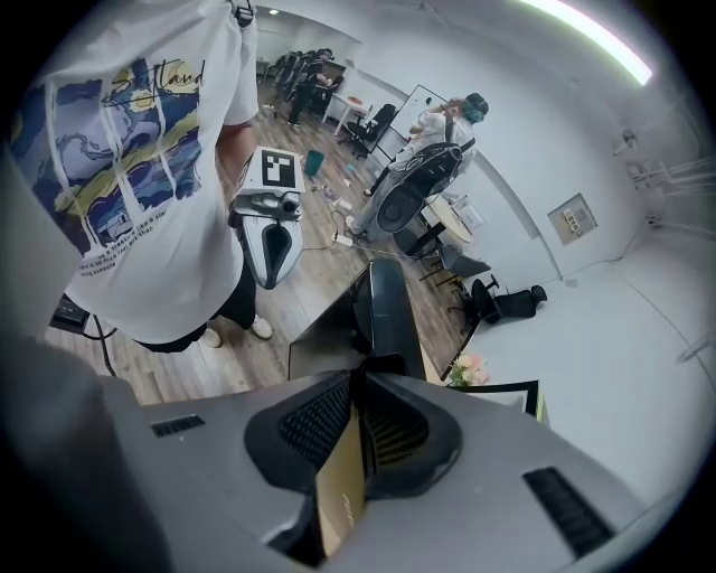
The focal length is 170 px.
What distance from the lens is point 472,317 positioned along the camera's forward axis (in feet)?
7.672

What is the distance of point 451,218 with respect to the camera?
1690 millimetres

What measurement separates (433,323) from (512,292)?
1.419 metres

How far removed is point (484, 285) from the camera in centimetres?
227.3

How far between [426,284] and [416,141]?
1.643 meters

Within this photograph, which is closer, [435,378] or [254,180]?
[254,180]

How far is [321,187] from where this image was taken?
1.992 meters

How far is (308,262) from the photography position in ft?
4.856

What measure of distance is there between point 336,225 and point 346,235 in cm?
16.4

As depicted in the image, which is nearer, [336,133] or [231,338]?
[231,338]

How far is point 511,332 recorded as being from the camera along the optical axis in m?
1.553

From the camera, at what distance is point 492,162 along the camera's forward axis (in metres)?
1.648

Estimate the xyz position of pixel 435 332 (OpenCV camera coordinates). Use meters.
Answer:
(0.908, 0.538, 1.907)

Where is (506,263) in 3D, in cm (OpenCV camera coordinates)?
(211.2, -35.8, 199.8)

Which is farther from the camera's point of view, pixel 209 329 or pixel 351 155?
pixel 351 155

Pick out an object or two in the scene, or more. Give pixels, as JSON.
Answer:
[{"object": "black door", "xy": [385, 318]}]

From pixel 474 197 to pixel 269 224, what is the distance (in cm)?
286.1

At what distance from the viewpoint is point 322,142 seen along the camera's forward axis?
255.8 centimetres
